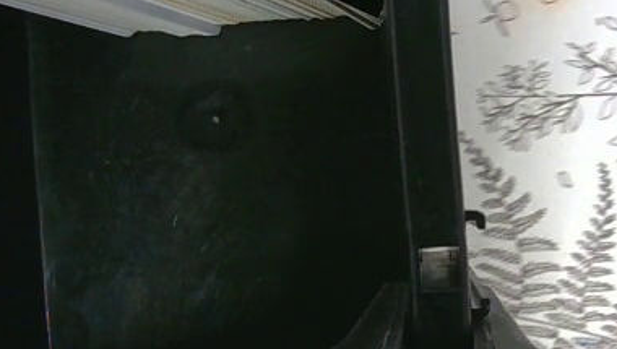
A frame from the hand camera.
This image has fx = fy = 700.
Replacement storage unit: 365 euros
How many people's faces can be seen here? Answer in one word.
Zero
Along the viewing direction, how far away is the black box @ (405, 62)?
Depth: 11.0 cm.
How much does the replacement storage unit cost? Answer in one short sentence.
The replacement storage unit costs 365 euros.
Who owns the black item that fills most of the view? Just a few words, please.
Can't tell from the photo.
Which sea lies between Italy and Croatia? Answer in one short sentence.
The Adriatic Sea lies between Italy and Croatia.
Tell me the distance between the black box @ (405, 62) and the point at (244, 99).
I'd say 9.0 cm.
Give me the range from the camera to the point at (44, 215).
Close to 20.1 cm.
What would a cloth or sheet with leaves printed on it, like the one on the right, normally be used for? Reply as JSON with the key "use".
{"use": "covering and decorating a surface"}
